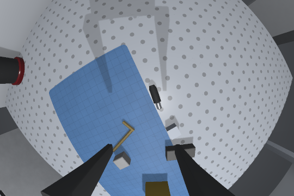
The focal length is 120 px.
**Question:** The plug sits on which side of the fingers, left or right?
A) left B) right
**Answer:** B

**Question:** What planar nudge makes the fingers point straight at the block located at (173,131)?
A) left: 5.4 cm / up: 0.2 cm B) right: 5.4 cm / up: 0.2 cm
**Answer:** B

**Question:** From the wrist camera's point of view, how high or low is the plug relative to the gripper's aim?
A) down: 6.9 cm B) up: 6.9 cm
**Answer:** B

